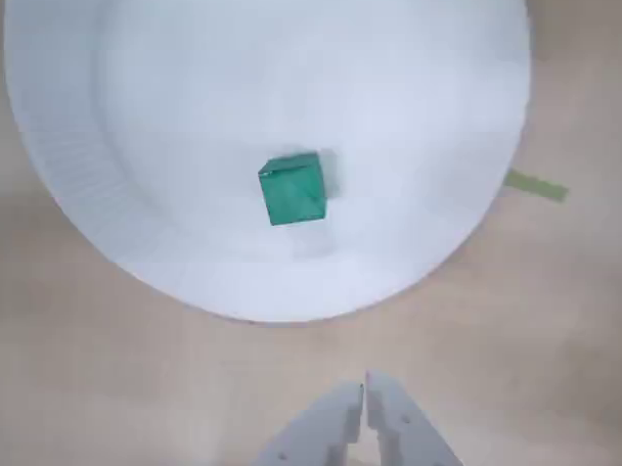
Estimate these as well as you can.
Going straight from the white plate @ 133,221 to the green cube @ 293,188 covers 7 cm.
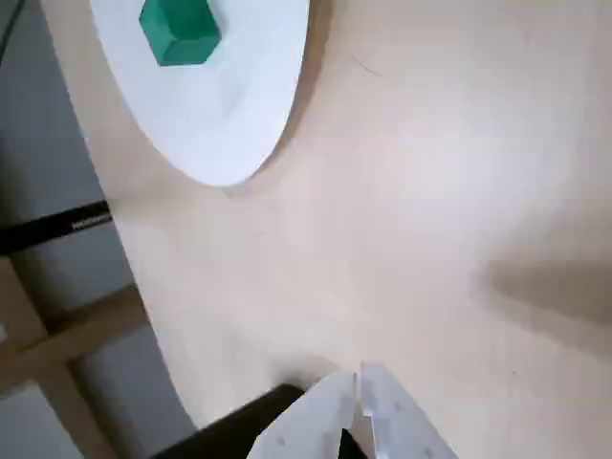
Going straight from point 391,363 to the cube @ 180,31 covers 14 cm.
